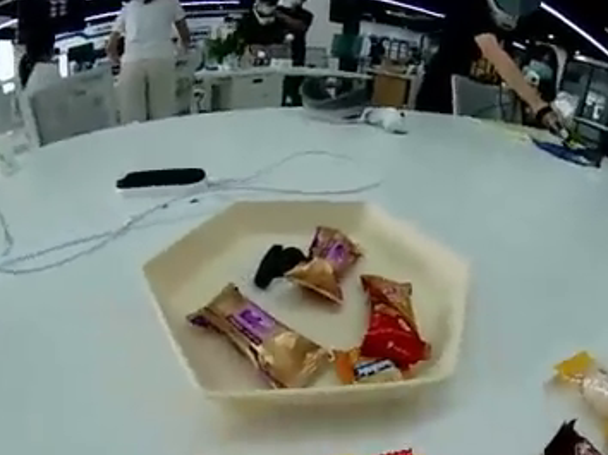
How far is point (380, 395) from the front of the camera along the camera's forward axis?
0.502 ft

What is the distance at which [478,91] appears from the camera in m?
1.282

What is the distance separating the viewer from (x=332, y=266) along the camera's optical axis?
0.781 ft

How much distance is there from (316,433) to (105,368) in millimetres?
131

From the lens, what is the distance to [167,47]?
6.295ft

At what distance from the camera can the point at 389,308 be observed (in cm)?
20.2

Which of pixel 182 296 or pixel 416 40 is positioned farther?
pixel 416 40

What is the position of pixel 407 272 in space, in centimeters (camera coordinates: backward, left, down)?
(-26.8, -7.9, 3.3)

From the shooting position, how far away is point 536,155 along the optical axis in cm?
81.2

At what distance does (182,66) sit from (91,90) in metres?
0.943

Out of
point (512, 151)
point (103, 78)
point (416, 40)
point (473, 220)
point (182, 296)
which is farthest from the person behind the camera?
point (416, 40)

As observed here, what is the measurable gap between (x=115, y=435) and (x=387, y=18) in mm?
6307

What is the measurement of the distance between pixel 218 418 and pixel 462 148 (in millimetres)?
717

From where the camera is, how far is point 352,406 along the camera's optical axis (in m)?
0.168

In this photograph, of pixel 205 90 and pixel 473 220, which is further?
pixel 205 90

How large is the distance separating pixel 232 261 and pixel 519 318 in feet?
0.729

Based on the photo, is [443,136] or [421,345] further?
[443,136]

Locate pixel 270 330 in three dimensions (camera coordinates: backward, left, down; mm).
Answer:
(-187, 19, 54)

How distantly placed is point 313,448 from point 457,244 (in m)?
0.249

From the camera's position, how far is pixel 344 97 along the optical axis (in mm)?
783

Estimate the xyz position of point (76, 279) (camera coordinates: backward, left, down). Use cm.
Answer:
(-26.0, 19.3, 3.3)

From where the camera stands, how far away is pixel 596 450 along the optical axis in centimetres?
11.4

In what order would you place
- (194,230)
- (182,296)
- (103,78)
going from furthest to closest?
1. (103,78)
2. (194,230)
3. (182,296)
